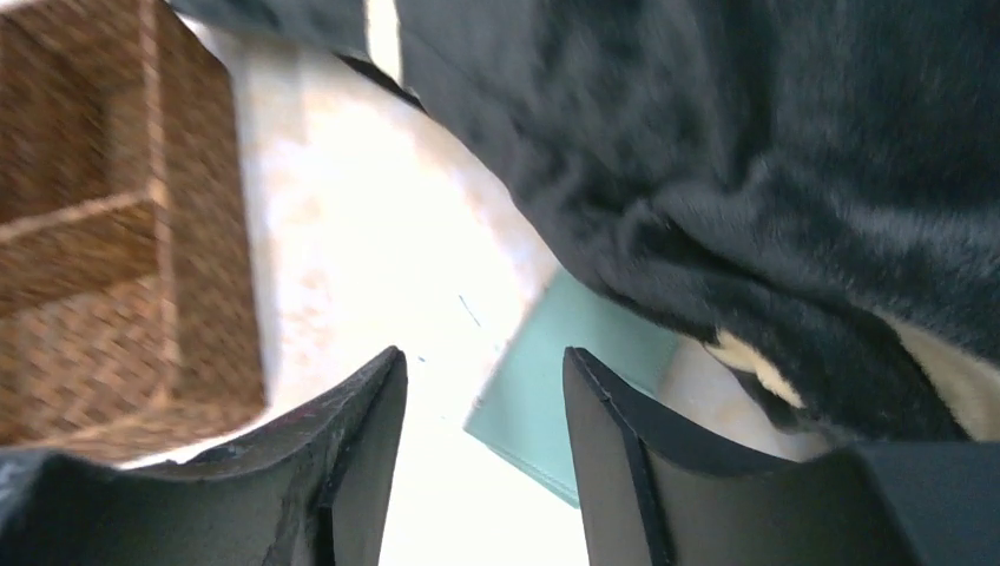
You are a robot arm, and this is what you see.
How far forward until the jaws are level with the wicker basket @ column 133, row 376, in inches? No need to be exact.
3 in.
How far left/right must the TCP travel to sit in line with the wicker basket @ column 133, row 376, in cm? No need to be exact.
Left: 21 cm.
